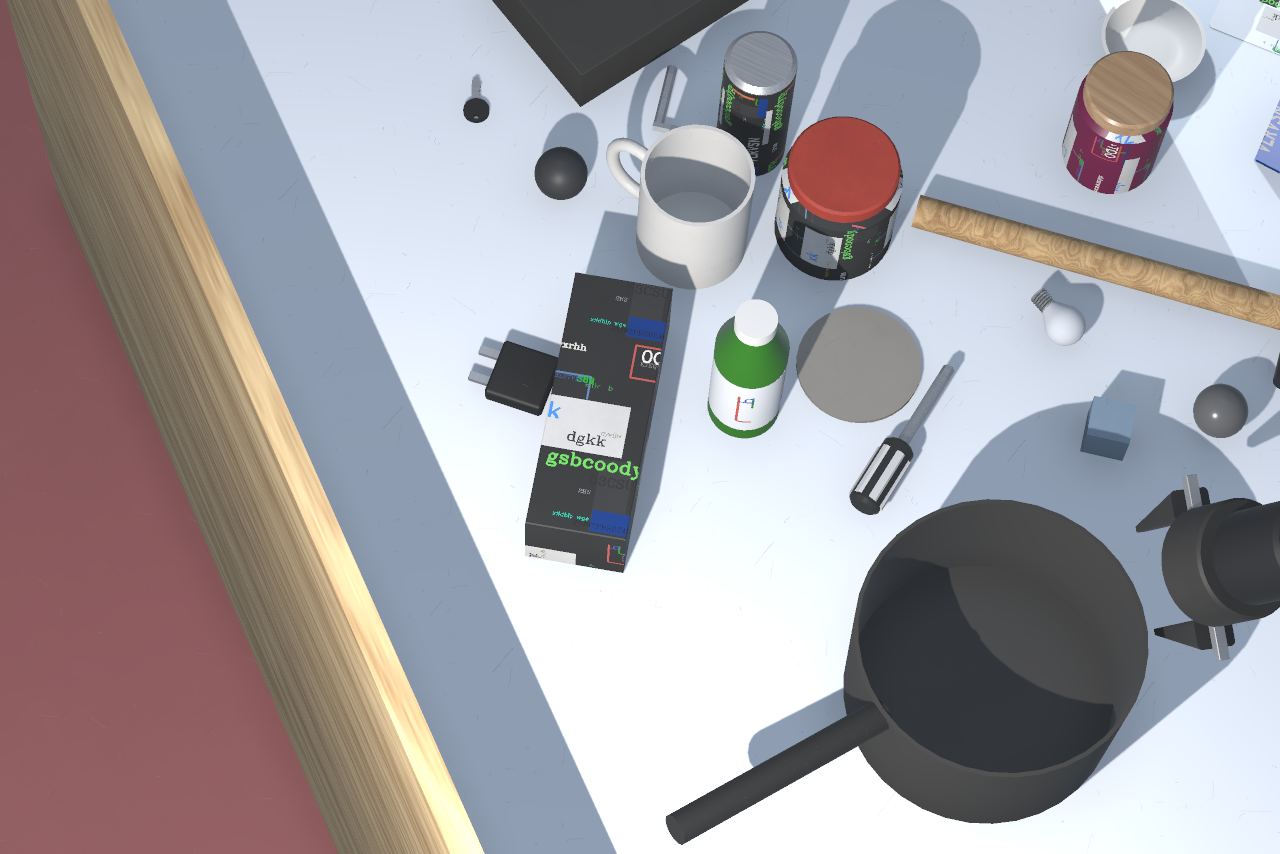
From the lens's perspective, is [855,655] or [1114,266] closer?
[855,655]

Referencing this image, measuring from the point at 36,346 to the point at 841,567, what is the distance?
47.51 inches

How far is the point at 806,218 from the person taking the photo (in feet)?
8.00

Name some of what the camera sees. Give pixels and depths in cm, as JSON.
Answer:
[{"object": "coaster", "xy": [858, 365], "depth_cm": 248.5}, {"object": "ball", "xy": [1220, 410], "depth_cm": 244.3}]

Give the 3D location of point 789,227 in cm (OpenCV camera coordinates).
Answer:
(10.9, -14.6, 247.4)

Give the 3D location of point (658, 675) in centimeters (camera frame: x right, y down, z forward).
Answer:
(1.3, 17.5, 238.8)

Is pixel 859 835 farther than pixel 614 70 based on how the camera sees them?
No

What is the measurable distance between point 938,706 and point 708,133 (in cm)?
44.6

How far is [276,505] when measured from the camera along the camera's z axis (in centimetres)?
239.4

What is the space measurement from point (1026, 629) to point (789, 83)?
42.7cm

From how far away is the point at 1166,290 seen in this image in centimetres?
250.1

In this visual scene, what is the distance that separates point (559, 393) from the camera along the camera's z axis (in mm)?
2402

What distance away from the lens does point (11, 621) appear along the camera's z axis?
324.1 centimetres

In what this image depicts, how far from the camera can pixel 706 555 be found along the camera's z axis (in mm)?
2425

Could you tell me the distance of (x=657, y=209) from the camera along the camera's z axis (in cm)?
242.0

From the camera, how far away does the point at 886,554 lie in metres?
2.31

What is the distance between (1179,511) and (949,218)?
1.135 ft
